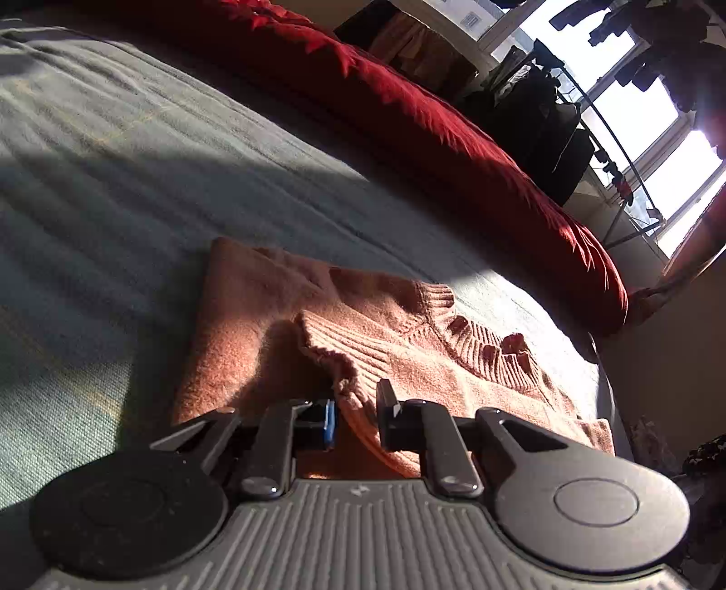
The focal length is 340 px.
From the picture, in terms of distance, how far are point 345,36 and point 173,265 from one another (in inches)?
61.46

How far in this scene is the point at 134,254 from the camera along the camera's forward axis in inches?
6.27

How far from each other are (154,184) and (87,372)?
0.151 metres

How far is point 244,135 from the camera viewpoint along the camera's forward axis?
0.318 meters

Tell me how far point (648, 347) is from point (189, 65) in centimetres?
216.3

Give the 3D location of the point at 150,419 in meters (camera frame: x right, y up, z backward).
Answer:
(-0.089, -0.048, -0.118)

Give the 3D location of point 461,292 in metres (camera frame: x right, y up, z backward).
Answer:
(0.120, 0.017, -0.388)

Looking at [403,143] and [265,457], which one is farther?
[403,143]

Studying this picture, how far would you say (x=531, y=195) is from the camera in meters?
0.611

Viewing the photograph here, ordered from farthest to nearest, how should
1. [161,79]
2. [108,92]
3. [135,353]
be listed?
[161,79] → [108,92] → [135,353]

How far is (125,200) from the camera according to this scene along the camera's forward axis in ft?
0.573

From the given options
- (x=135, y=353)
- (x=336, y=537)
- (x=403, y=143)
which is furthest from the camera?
(x=403, y=143)

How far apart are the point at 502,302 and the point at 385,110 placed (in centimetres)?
34.7

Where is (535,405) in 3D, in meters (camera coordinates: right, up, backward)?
(0.175, -0.098, -0.296)

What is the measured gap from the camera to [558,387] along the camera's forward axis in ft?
1.250

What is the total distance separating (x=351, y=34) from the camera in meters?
1.166

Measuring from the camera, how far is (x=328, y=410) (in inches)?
4.31

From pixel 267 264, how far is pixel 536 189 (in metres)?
0.827

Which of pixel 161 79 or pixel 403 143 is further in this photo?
pixel 403 143

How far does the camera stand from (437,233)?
457 millimetres

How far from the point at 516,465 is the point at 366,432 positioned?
8.8 centimetres

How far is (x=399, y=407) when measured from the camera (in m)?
0.108

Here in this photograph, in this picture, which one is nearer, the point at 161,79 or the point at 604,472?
the point at 604,472
